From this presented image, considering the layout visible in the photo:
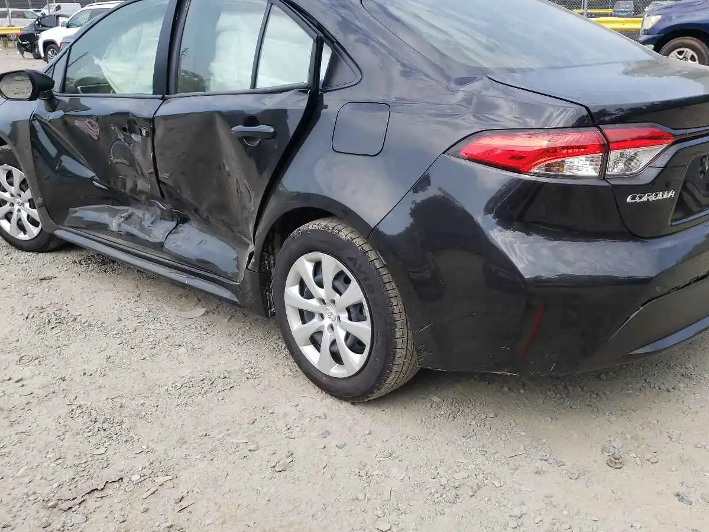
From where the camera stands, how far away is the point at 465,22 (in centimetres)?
306

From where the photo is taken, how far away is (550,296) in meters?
2.40

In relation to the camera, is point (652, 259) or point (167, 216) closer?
point (652, 259)

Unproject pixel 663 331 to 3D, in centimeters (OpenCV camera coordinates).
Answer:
(106, 23, 256)

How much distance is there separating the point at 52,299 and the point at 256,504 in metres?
2.26

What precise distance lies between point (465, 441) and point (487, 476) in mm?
220

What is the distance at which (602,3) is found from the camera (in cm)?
1765

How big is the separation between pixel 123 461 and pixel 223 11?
2.00 m

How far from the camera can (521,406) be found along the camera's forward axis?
2980 mm

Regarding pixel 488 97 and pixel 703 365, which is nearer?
pixel 488 97

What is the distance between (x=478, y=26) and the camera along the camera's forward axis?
10.0 feet

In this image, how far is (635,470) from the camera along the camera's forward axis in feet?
8.40

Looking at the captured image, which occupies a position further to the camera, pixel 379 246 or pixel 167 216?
pixel 167 216

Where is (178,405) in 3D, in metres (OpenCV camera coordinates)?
(-0.71, 0.56, 3.12)

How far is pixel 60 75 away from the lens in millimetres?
4388

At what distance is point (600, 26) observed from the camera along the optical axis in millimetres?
3500

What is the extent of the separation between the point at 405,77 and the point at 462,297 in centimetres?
81

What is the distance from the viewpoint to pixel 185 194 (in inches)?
140

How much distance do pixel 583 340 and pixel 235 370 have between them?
159 cm

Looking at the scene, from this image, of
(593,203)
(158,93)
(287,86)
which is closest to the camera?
(593,203)

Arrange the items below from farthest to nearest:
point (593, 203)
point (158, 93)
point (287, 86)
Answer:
point (158, 93) → point (287, 86) → point (593, 203)

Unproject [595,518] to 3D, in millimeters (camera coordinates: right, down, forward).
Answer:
(753, 791, 2351)

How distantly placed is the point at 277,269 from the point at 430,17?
118cm
